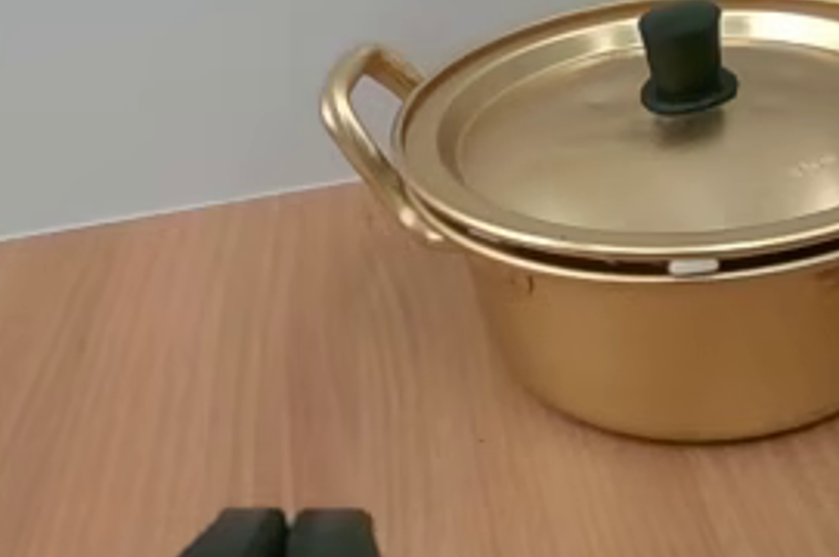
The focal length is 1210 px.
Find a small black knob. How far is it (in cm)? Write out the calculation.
Pixel: (688, 82)
Edges: (686, 1), (691, 112)
Apparent span = sqrt((691 - 686)**2 + (112 - 1)**2) = 111 px
Actual span ~ 3.0 cm
Distance = focal length * actual span / apparent span = 1210 * 3.0 / 111 = 32.7 cm
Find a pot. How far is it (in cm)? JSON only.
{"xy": [701, 196], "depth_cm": 29.8}
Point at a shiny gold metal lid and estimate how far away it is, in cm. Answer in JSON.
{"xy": [592, 134], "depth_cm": 33.2}
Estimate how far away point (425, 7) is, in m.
0.468
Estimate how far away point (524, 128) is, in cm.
35.0
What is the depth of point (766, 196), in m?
0.293
